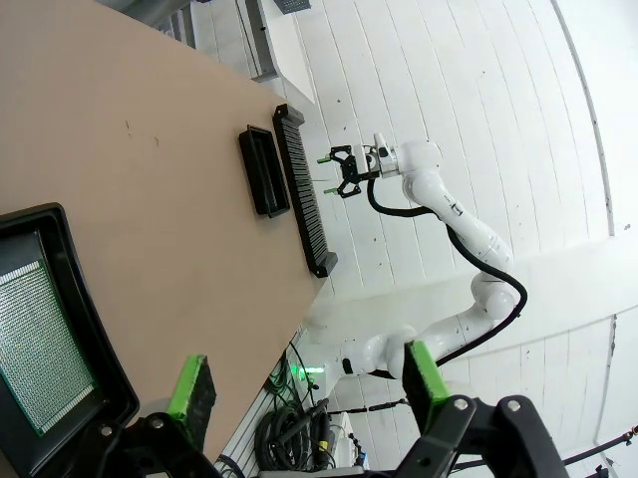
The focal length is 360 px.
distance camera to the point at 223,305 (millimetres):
508
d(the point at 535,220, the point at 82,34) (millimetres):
2291
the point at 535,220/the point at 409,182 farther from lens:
point at 535,220
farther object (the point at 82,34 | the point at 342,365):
point at 342,365
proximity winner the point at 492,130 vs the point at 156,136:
point at 156,136
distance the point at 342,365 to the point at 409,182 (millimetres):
579
